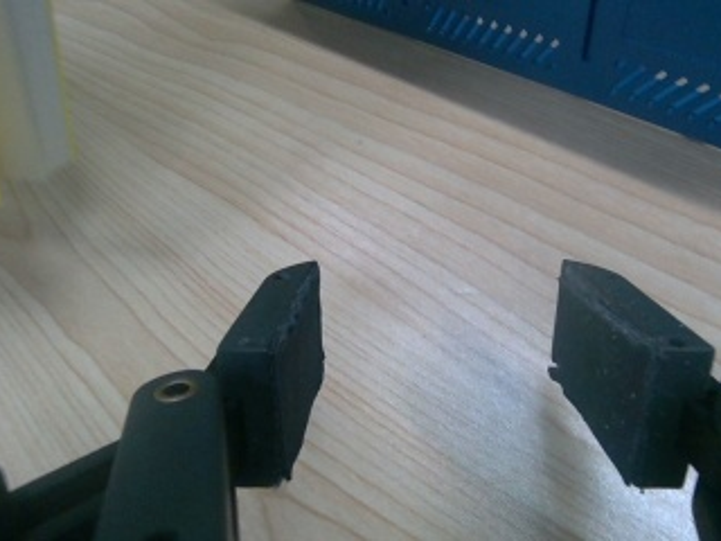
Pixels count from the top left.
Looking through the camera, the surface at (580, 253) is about fourteen centimetres away.
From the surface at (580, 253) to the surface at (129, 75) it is twenty-three centimetres.
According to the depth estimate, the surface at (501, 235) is fifteen centimetres from the camera.
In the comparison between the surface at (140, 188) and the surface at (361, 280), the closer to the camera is the surface at (361, 280).
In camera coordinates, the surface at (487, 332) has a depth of thirteen centimetres.
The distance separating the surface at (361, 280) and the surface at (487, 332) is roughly four centimetres.
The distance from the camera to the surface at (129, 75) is twenty-five centimetres.
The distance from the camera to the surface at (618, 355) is seven centimetres.
